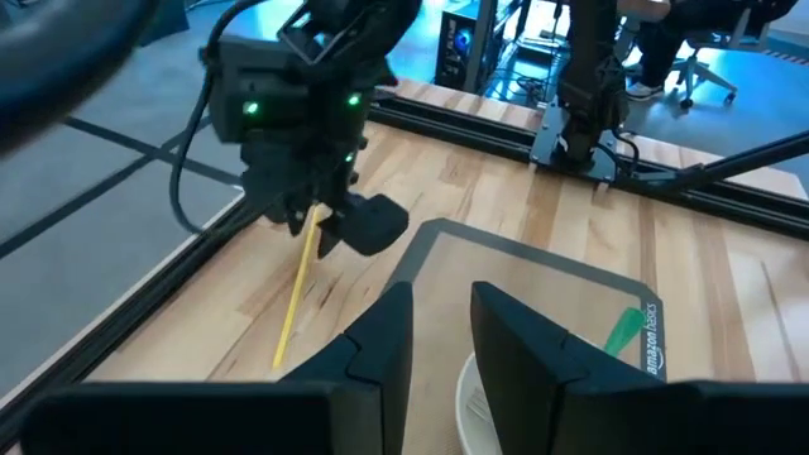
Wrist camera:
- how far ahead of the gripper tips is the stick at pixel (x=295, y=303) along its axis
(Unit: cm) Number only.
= 29.2
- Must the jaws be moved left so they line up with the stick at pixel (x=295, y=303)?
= yes
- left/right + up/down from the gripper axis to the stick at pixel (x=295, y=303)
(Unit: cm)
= left: 13.2 and down: 16.9
